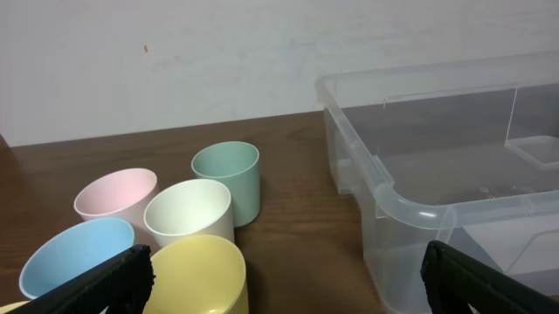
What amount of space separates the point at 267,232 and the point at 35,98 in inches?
21.83

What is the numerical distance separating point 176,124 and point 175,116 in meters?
0.018

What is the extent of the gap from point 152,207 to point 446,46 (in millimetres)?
591

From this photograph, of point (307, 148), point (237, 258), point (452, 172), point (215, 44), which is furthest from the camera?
point (215, 44)

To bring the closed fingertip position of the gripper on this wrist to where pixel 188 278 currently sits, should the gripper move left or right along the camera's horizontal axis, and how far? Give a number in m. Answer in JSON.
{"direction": "left", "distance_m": 0.074}

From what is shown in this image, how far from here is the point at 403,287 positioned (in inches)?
8.46

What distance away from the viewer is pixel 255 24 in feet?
1.665

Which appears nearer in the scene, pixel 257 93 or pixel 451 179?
pixel 451 179

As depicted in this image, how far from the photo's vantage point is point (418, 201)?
342 millimetres

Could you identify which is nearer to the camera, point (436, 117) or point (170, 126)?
point (436, 117)

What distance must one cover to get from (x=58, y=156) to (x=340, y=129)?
563mm

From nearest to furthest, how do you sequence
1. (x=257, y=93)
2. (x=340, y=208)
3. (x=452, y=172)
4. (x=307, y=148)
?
(x=340, y=208)
(x=452, y=172)
(x=307, y=148)
(x=257, y=93)

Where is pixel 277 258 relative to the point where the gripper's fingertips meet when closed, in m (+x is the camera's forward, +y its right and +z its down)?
(0.202, -0.003, 0.072)

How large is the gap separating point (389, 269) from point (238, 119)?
1.490 feet

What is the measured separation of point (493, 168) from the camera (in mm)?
379

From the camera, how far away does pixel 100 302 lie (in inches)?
2.75

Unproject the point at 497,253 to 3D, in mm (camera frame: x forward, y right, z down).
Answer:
(183, 141, 62)

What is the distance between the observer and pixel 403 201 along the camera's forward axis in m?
0.161

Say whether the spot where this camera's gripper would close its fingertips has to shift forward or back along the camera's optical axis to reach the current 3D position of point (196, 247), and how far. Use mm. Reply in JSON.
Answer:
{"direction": "forward", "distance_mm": 125}

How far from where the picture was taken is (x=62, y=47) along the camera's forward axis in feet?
1.661

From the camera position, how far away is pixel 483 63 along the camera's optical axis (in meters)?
0.364

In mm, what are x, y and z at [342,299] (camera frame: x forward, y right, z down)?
(252, 55, 127)

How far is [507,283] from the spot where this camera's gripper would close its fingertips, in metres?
0.061

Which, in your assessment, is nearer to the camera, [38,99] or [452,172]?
[452,172]

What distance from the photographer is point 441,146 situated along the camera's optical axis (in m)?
0.422

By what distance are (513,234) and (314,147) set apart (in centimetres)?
32.7

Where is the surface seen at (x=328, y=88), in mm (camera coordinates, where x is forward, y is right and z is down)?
(348, 58, -85)
